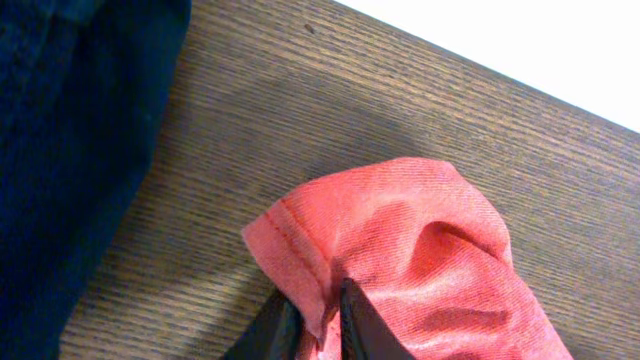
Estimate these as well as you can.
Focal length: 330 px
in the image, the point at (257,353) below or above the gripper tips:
below
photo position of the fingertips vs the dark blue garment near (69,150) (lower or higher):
lower
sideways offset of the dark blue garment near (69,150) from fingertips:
61 mm to the left
